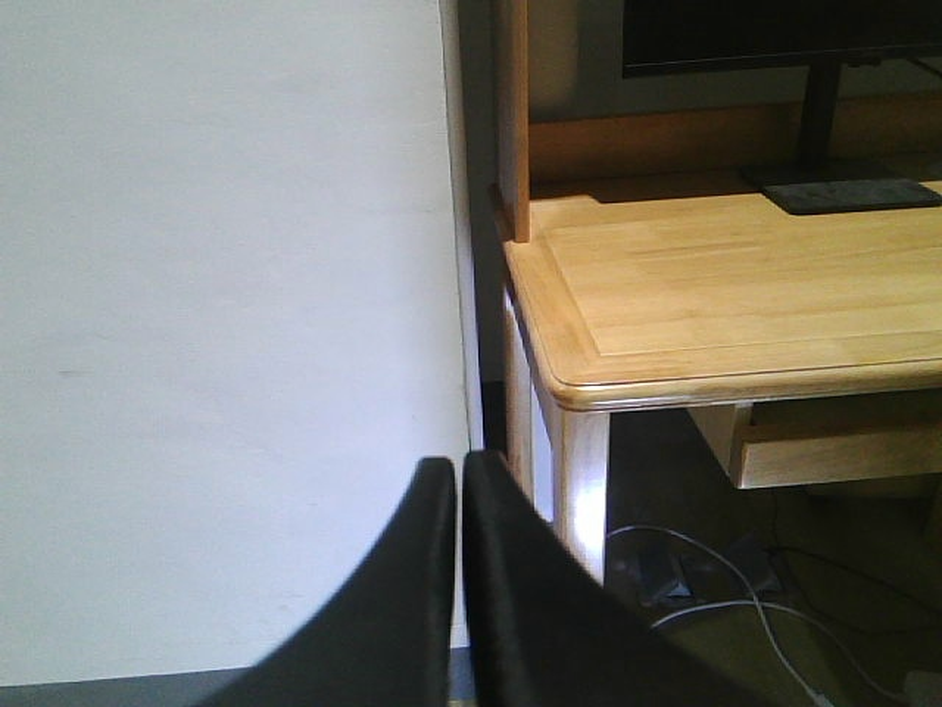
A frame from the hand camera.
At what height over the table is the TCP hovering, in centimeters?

~21.5 cm

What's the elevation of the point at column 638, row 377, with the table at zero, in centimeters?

~0.0 cm

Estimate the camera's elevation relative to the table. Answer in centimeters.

~29.7 cm

